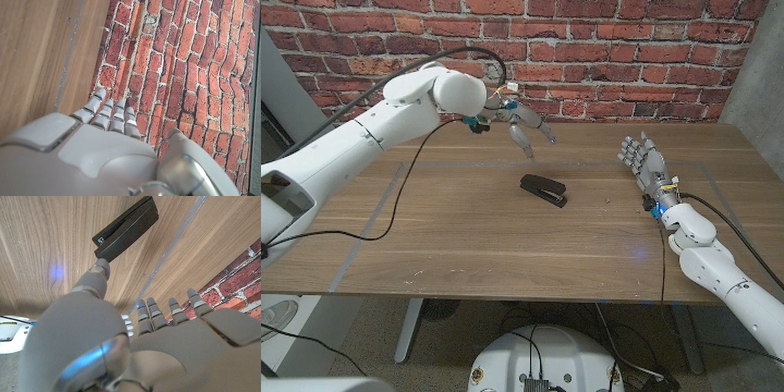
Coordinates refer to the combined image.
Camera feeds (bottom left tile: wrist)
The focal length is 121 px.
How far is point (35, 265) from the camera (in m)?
0.307
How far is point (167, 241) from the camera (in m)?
0.324
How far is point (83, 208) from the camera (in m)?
0.233
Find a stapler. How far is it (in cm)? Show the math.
Pixel: (125, 228)
Opposite edges: (95, 255), (155, 206)
Size in the image = √((155 − 95)² + (255 − 206)²) = 77 px
Real size ≈ 14.4 cm
Distance = focal length × real size / size in the image = 121 × 14.4 / 77 = 22.6 cm
